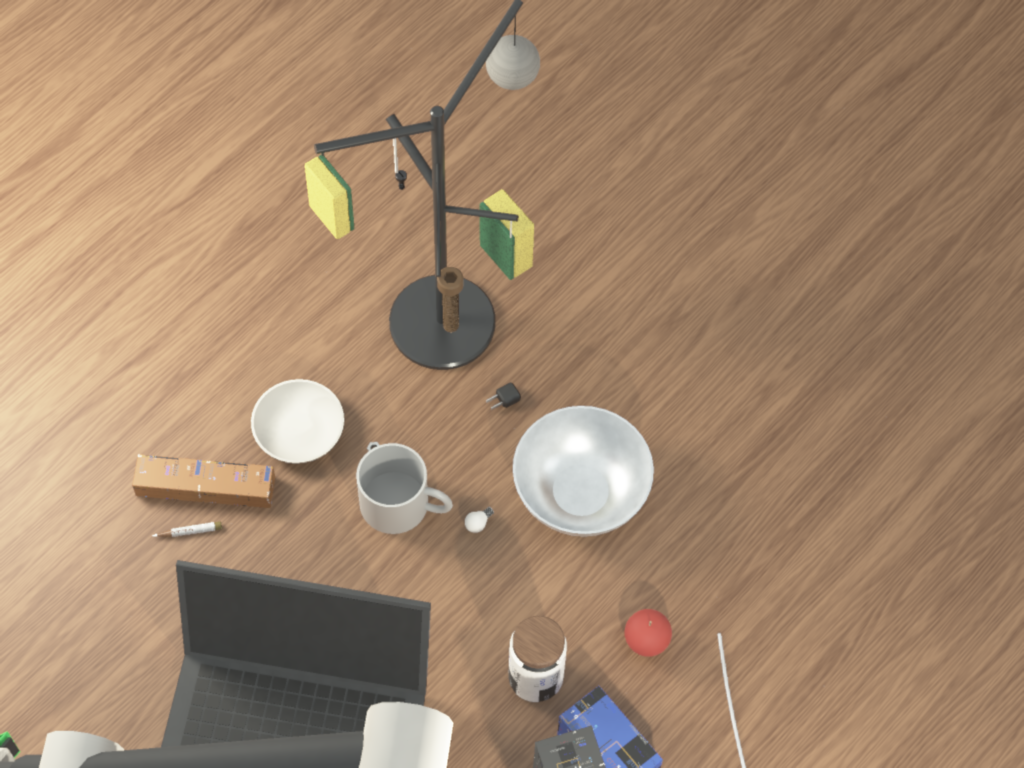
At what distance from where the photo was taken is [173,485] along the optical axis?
2.796m

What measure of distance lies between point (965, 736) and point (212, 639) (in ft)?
3.126

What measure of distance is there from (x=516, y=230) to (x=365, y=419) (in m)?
0.365

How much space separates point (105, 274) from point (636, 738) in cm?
99.5

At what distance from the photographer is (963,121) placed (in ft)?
10.236

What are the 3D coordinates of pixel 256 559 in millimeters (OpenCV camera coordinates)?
(-332, 228, 2788)

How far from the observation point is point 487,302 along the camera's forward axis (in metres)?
2.953

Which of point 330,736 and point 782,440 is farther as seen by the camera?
point 782,440

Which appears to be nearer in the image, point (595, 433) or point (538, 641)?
point (538, 641)

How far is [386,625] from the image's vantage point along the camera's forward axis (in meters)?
2.594

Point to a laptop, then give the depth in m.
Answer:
(289, 656), 2.678 m

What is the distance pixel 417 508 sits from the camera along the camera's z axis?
9.090 feet

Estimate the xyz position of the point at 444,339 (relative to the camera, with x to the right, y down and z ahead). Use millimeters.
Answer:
(-92, -61, 2925)

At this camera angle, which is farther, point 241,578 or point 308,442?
point 308,442

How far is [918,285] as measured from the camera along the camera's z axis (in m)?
2.993

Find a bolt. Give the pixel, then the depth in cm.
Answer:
(450, 294), 252.9 cm

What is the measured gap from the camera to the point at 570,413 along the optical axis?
2.824 m

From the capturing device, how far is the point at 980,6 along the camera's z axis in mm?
3215

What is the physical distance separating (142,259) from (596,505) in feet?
2.393
